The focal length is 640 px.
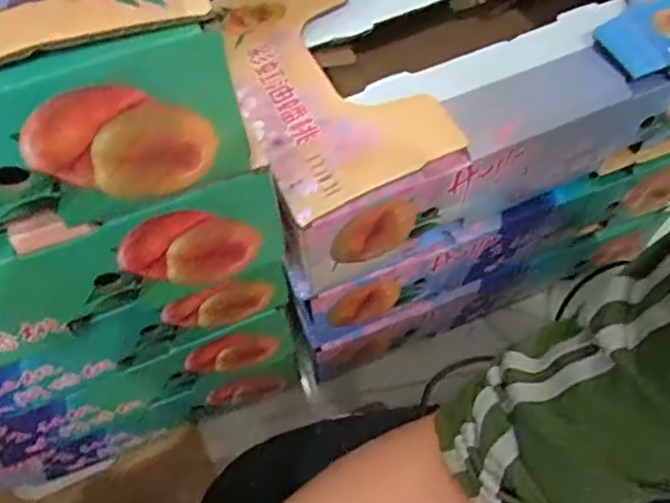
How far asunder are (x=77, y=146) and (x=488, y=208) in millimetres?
347

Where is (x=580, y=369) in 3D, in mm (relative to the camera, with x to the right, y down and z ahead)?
(114, 54, 300)

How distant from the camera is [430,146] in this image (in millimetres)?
452

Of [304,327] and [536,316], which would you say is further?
[536,316]

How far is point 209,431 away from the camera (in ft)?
2.119

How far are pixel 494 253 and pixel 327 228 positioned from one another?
0.210 meters

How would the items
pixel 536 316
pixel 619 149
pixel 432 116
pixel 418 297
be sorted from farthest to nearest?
pixel 536 316 → pixel 418 297 → pixel 619 149 → pixel 432 116

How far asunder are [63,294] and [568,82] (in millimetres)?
383

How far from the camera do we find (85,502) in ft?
2.039

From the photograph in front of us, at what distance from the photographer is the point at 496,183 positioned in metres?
0.496

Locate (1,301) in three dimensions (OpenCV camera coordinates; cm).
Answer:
(-17.1, 2.5, 33.2)

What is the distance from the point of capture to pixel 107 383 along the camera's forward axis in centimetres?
49.1

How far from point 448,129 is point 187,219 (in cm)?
21.3

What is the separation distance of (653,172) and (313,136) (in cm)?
32.6

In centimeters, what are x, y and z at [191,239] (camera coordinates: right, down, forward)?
(-7.9, -0.7, 35.5)

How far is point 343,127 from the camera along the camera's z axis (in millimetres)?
461

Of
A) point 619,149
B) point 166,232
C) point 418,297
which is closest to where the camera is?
point 166,232

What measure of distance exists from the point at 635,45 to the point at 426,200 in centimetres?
20.8

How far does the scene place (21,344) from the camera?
1.201ft

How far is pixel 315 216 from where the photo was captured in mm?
428

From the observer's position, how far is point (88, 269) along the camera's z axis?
341 millimetres

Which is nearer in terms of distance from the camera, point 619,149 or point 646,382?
point 646,382

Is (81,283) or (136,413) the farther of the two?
(136,413)
